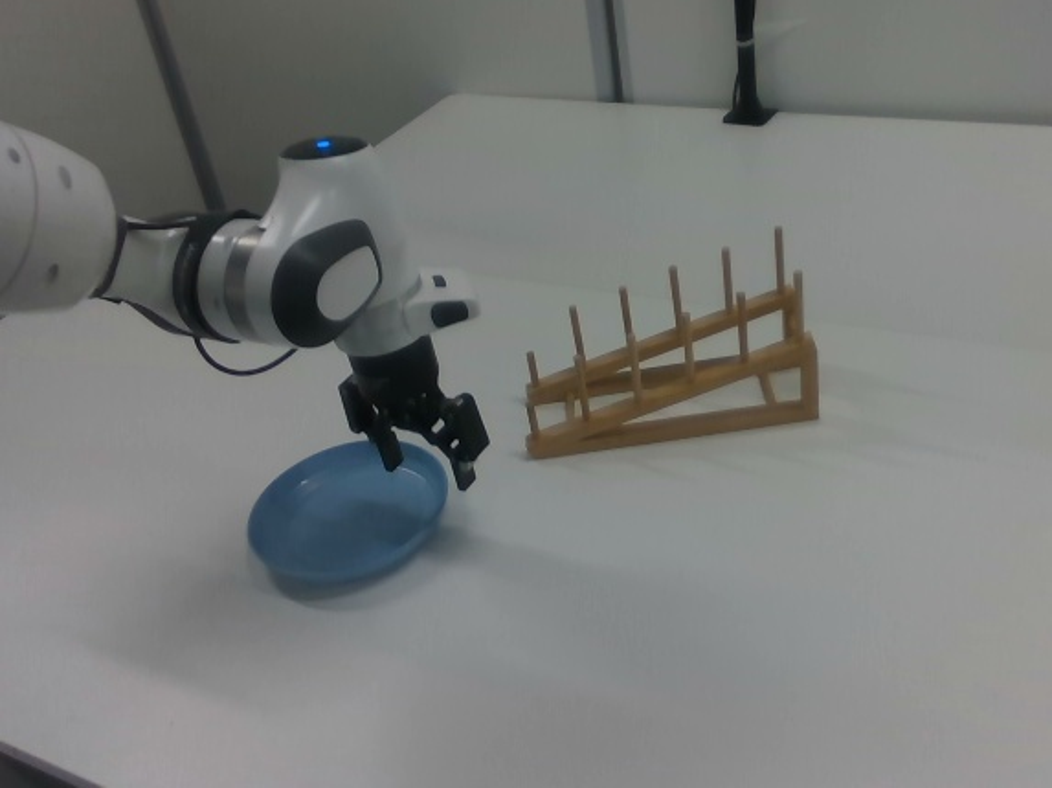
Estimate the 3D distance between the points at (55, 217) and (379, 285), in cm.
32.1
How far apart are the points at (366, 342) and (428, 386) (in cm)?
8.0
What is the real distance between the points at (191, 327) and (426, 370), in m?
0.204
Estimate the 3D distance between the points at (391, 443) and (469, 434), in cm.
12.3
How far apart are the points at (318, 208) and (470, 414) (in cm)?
24.4
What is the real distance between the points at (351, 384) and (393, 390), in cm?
9.0
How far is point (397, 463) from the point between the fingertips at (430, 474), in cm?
4.2
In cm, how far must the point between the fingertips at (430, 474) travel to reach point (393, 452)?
4.5
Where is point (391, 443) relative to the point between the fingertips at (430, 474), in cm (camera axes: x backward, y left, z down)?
-0.9, 3.9, -2.9
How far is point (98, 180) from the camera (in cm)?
65.8
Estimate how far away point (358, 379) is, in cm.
98.0
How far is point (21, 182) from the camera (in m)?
0.602
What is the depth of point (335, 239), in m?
0.842
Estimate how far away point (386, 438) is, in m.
1.077
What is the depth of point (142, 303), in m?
0.854
